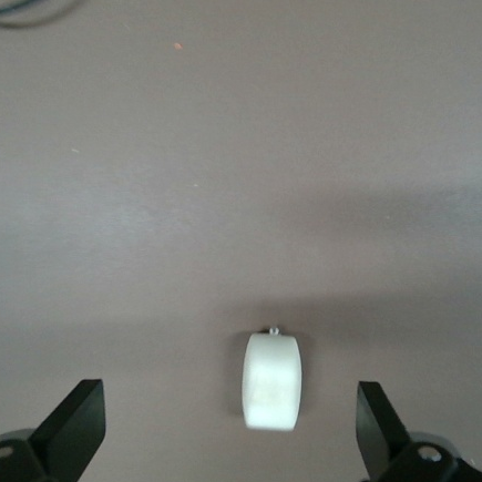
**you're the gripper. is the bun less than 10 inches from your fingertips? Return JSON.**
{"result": true}

